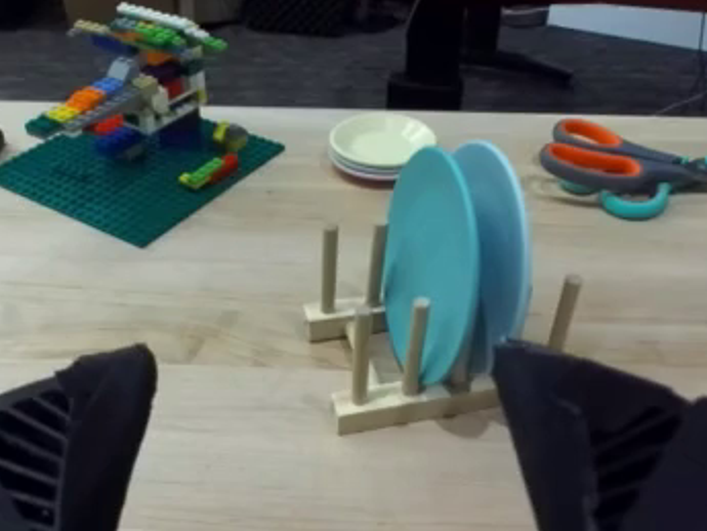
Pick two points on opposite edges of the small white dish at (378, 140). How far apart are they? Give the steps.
Real size: about 7.8 cm
Edges: (330, 140), (435, 140)
Apparent size = 435 - 330 = 105 px
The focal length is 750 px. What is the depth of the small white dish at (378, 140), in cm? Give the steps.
Distance from the camera = focal length * real size / apparent size = 750 * 7.8 / 105 = 55.7 cm
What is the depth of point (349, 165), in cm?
53.7
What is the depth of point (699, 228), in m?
0.505
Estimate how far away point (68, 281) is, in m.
0.460
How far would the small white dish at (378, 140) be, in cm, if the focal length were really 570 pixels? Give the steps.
Distance from the camera = focal length * real size / apparent size = 570 * 7.8 / 105 = 42.3 cm
